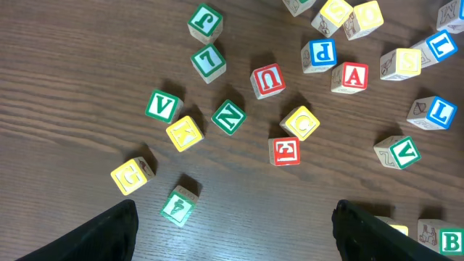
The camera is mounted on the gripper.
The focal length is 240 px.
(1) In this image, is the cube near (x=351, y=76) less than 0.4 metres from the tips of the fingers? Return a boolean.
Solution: True
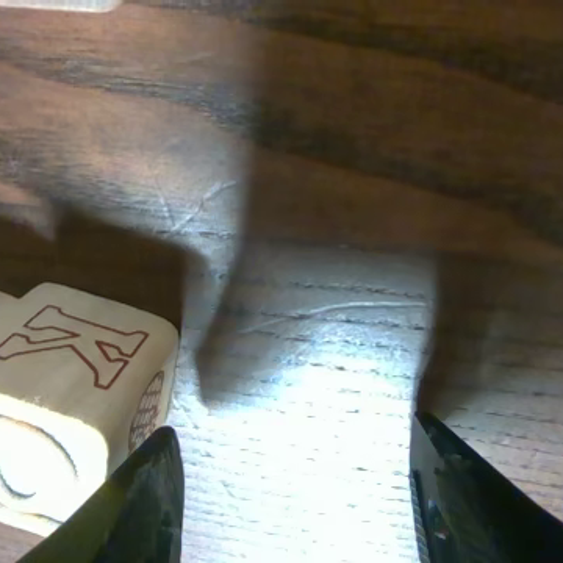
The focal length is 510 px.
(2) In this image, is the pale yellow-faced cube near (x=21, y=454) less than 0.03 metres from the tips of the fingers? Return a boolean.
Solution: False
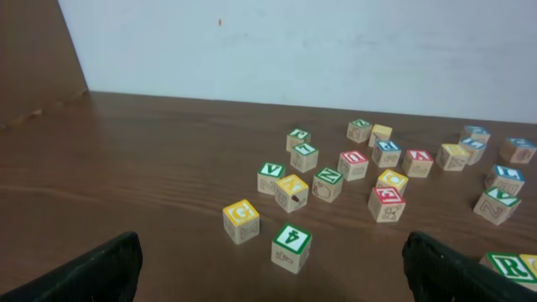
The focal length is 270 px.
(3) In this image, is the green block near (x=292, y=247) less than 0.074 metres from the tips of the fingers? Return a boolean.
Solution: False
